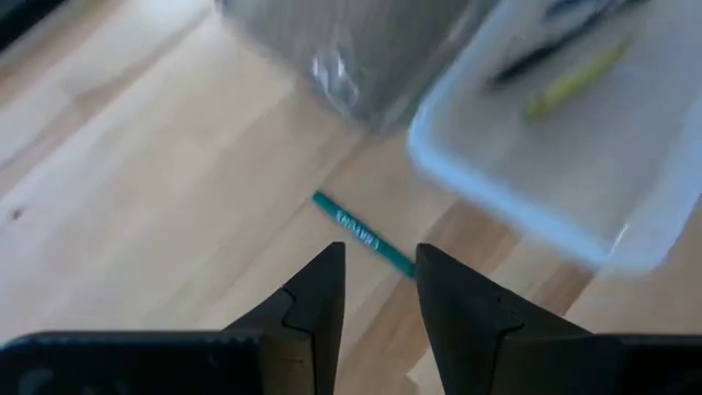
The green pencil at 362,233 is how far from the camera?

I'd say 21.9 centimetres.

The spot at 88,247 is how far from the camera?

I'd say 22.4 centimetres.

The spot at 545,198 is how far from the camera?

I'd say 21.9 centimetres.

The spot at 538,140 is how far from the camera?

I'd say 22.8 centimetres.

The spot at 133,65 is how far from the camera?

I'd say 25.5 centimetres.

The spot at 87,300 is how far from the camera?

I'd say 21.6 centimetres.

